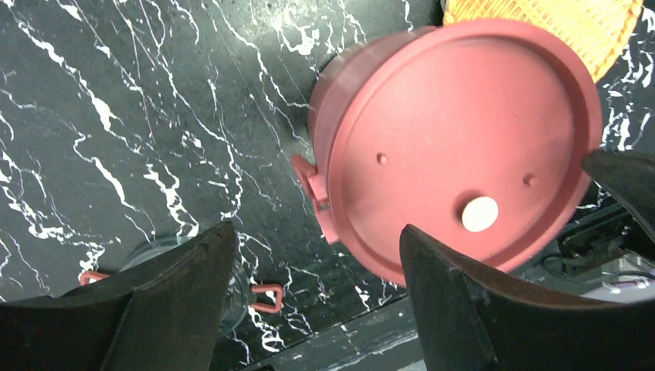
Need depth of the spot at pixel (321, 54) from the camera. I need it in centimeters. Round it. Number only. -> 30
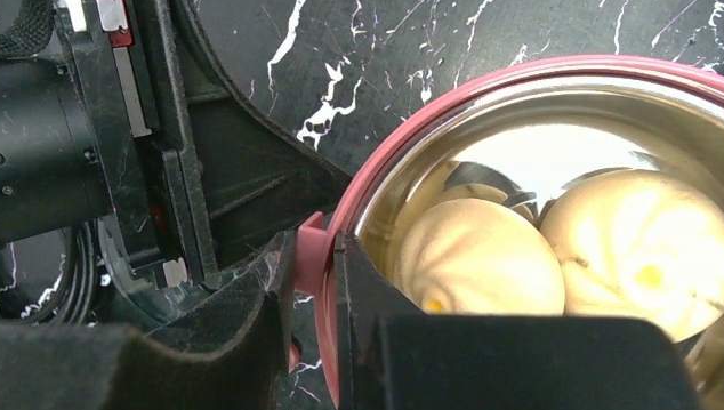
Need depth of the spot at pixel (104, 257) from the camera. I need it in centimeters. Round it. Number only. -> 34
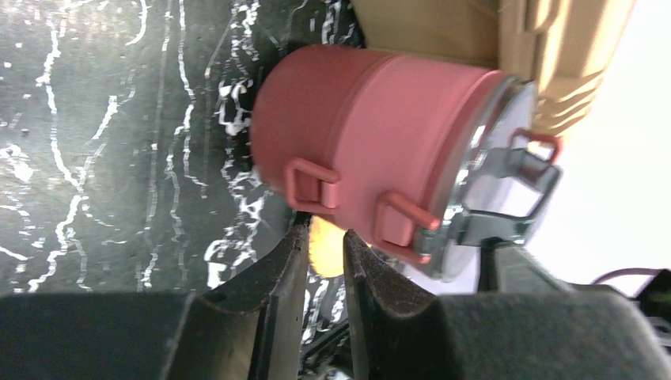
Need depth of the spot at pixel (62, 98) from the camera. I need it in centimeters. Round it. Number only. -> 18
